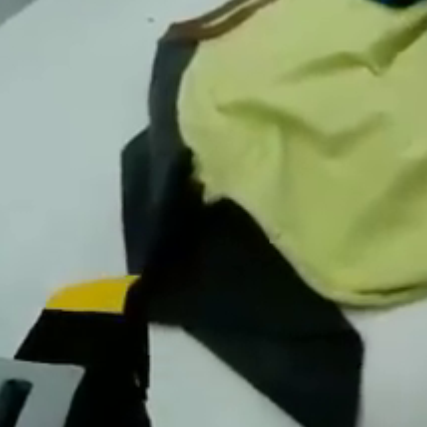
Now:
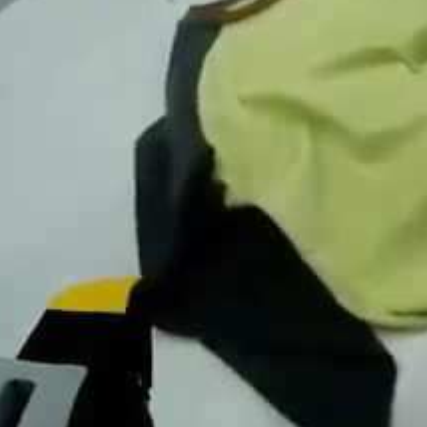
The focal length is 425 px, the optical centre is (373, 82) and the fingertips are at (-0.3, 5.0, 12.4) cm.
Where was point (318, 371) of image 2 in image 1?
[290, 349]
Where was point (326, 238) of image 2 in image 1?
[295, 227]
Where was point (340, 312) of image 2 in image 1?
[308, 292]
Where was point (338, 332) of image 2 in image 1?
[308, 313]
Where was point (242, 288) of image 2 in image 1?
[219, 276]
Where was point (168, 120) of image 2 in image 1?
[151, 130]
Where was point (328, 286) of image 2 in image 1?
[296, 268]
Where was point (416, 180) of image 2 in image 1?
[379, 172]
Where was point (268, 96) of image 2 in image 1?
[243, 103]
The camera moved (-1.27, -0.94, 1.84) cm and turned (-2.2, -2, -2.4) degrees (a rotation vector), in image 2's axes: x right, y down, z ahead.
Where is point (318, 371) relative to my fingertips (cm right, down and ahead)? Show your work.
Same point in image 1: (290, 349)
Lens distortion: too large to triangulate
Estimated depth ≈ 14.6 cm
Right of the camera ≈ -2.3 cm
Down from the camera ≈ 12.0 cm
Offset = (right, down, depth) - fingertips = (-2.3, 12.0, 14.6) - (-0.3, 5.0, 12.4) = (-2.0, 7.0, 2.2) cm
Would closing now pinch that exact spot? no
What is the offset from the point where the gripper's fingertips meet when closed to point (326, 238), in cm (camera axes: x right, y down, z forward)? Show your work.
Same point in image 1: (295, 227)
Lens distortion: large, but it mostly cancels out here
With the camera's turn undone = (295, 227) rotated by (2.2, 2, 2.4) degrees = (306, 205)
Disparity in y = 205 - 238 = -33 px
Pixels from centre = 205 - 82 = 123 px
Depth = (focal length × move down - pixels from centre × move ahead) / disparity = (425 × (-0.94) - 123 × 1.84) / (-33) = (-399.5 - 226.32) / (-33) = -625.82 / (-33) = 19.0 cm
Right of the camera ≈ -2.2 cm
Down from the camera ≈ 7.3 cm
Offset = (right, down, depth) - fingertips = (-2.2, 7.3, 19.0) - (-0.3, 5.0, 12.4) = (-1.9, 2.3, 6.6) cm
Would closing now pinch that exact spot? no
